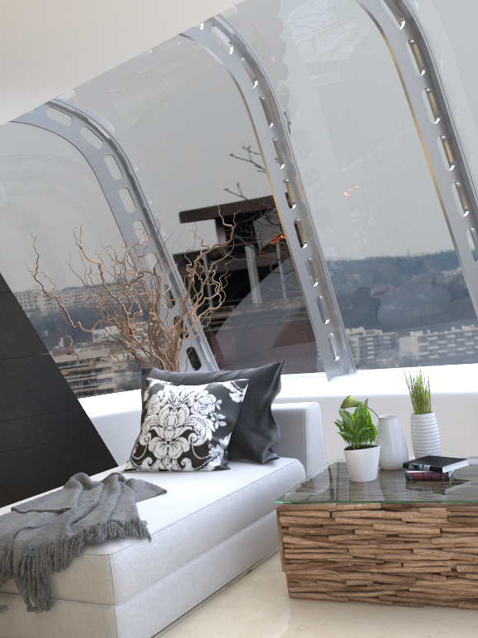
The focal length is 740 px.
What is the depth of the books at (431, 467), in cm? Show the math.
Edges: (402, 465), (467, 465)
True size ≈ 29.3 cm
Size in pixels = 467 − 402 = 65 px
Depth = focal length × true size ÷ size in pixels = 740 × 29.3 ÷ 65 = 333.6 cm
